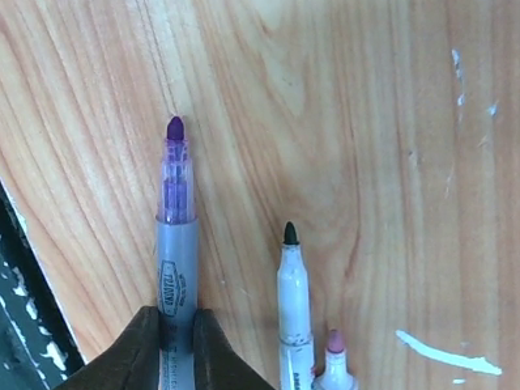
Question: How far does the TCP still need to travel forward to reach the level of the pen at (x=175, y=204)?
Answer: Roughly 14mm.

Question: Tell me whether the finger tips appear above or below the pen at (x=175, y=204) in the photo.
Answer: Below.

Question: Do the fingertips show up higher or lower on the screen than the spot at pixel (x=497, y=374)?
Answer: Higher.

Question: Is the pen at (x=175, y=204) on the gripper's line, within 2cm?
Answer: Nope.

